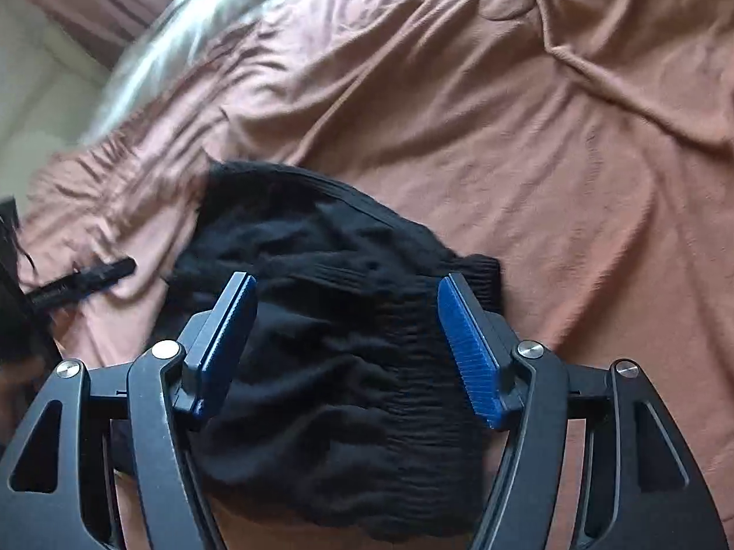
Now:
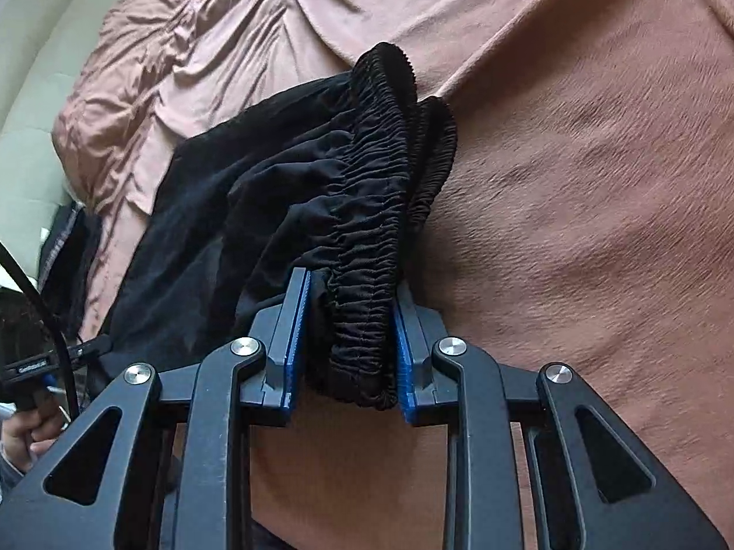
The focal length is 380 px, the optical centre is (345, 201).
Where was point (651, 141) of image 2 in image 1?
hidden
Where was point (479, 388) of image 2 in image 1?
on the gripper
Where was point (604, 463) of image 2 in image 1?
on the gripper
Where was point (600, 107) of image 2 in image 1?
hidden
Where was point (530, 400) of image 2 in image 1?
on the gripper
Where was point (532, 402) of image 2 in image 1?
on the gripper
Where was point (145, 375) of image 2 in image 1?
on the gripper
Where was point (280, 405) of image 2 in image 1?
on the gripper
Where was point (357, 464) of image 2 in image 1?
out of view
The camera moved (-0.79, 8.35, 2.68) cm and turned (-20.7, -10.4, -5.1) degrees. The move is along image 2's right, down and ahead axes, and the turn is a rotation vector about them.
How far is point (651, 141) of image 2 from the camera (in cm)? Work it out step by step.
In image 1: hidden, so can't triangulate
Depth by eye ≈ 12.2 cm
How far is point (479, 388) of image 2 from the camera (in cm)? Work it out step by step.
In image 1: it moves with the camera, so can't triangulate
Depth by eye ≈ 6.7 cm
